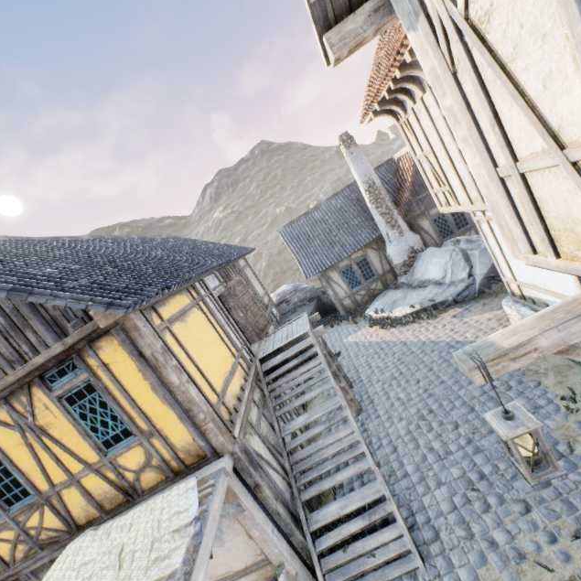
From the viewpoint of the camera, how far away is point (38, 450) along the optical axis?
5053 mm

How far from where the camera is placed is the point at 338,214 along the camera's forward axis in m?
16.3

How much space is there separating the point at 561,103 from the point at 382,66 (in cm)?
493

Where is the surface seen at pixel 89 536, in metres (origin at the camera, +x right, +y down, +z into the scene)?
(-3.35, 4.10, 4.90)

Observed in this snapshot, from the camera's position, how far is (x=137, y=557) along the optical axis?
380 centimetres

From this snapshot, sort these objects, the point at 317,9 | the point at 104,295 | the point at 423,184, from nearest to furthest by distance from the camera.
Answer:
the point at 317,9, the point at 104,295, the point at 423,184

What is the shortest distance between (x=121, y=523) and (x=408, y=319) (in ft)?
34.8

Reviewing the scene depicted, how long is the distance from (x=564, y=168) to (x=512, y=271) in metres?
6.09

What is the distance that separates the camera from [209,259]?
894cm

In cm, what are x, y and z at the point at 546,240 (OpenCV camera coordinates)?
(228, -45, 260)

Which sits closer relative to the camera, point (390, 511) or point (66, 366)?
point (66, 366)

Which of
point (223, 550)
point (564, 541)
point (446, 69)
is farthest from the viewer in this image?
point (223, 550)

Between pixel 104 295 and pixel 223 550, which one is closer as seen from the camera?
pixel 104 295

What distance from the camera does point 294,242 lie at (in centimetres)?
1665

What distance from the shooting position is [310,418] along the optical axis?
674 cm

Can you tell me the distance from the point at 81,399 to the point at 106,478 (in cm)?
153

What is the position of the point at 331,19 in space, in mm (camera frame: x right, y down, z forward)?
(442, -2893, 3121)

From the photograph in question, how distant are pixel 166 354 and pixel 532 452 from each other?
4.76 meters

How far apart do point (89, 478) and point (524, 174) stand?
7.50 m

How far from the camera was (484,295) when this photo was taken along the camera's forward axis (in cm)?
1059

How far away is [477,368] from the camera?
2.29 meters

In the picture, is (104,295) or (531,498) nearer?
(104,295)

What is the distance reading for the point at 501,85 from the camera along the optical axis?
2162 millimetres
